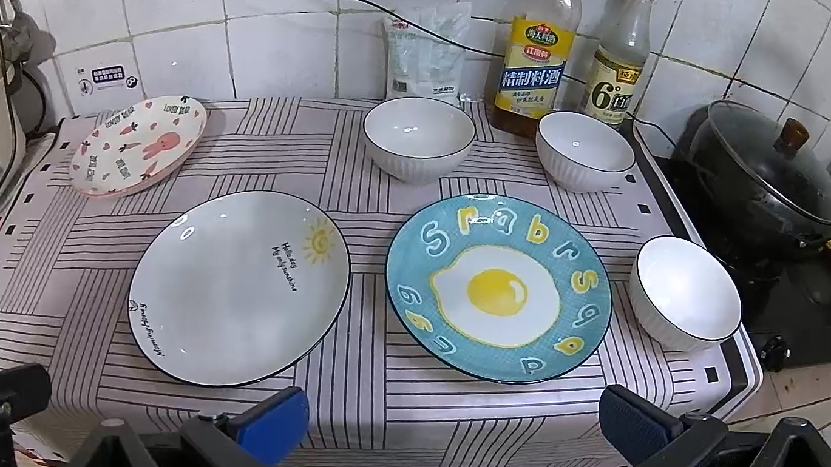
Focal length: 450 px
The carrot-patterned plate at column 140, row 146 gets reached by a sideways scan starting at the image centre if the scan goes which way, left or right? left
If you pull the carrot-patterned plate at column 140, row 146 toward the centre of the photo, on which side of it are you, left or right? right
